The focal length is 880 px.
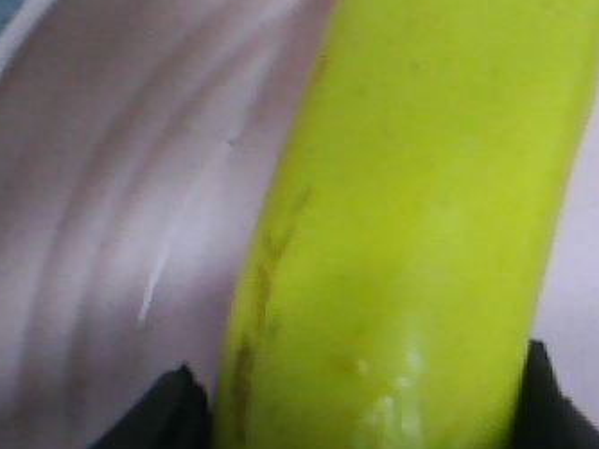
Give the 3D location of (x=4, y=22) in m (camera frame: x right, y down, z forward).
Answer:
(-0.045, -0.031, 0.140)

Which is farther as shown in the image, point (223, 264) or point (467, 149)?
point (223, 264)

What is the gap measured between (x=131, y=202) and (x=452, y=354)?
0.180ft

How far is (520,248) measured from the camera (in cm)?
10.7

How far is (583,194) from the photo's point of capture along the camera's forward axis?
0.451ft

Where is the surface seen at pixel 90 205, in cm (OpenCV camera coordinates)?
(-3.0, -0.3, 12.9)

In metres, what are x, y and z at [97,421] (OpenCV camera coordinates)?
(-0.029, 0.029, 0.130)

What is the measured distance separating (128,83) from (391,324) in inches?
2.13

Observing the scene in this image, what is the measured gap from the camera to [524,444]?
109mm

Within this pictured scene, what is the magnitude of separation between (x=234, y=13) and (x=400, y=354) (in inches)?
2.34

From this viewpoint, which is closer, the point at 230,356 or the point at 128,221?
the point at 230,356

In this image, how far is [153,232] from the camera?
0.432ft

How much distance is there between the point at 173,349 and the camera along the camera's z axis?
0.436 feet

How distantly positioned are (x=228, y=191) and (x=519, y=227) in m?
0.047

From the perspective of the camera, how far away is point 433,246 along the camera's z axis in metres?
0.102

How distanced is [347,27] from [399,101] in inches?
0.58

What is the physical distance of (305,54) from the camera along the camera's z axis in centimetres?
13.5

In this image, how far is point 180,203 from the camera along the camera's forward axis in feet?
0.435

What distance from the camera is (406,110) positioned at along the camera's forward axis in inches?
4.16

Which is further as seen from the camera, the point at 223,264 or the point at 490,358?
the point at 223,264

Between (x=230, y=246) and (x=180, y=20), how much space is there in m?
0.033
